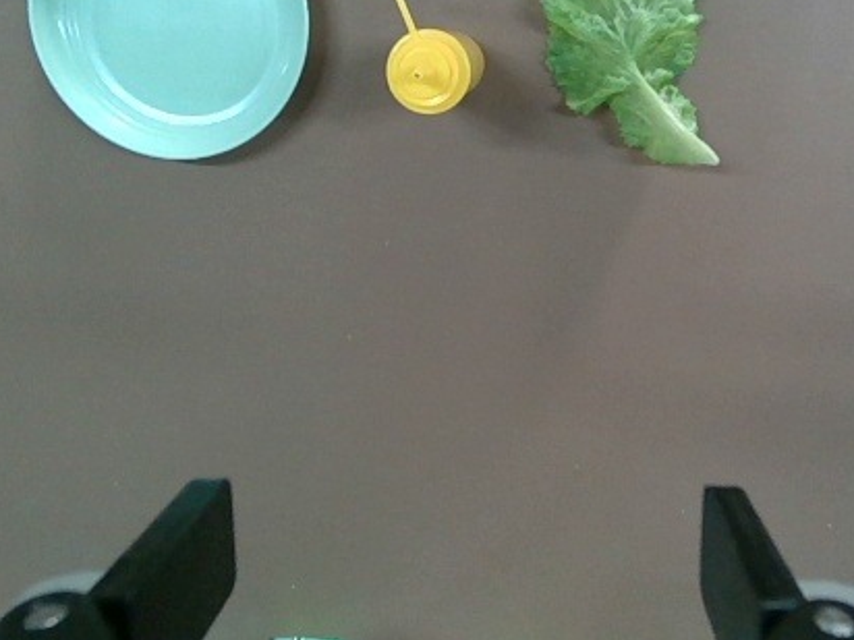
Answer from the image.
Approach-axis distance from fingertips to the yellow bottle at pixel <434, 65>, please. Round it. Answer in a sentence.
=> To be level with the yellow bottle at pixel <434, 65>, the gripper must still advance 29 cm.
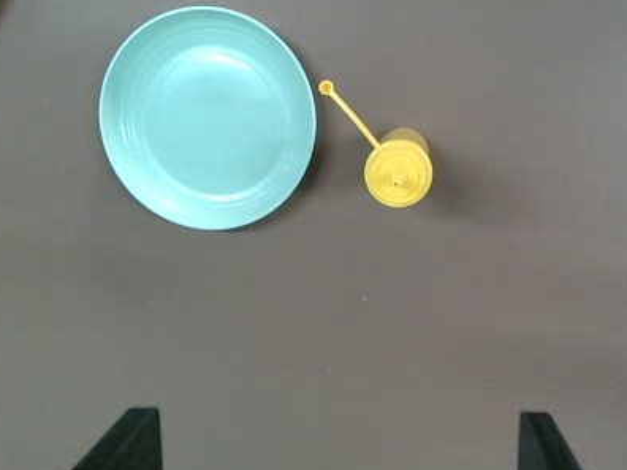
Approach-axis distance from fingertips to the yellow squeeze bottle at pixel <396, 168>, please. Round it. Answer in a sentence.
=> To be level with the yellow squeeze bottle at pixel <396, 168>, the gripper must still advance 27 cm.
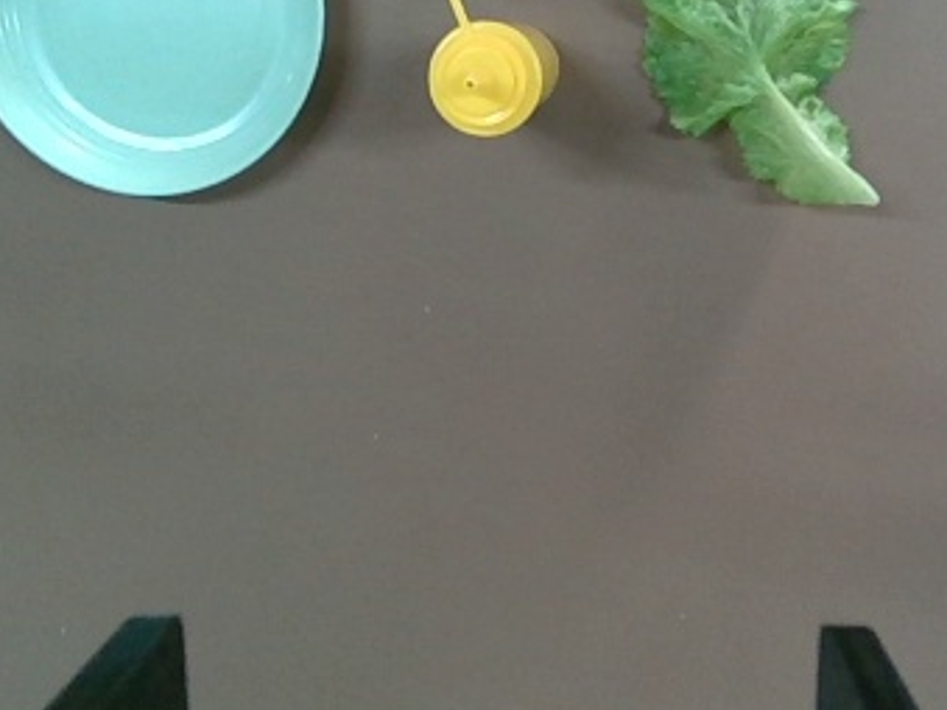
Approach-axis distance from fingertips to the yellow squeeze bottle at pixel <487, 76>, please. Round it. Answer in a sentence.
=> To be level with the yellow squeeze bottle at pixel <487, 76>, the gripper must still advance 29 cm.
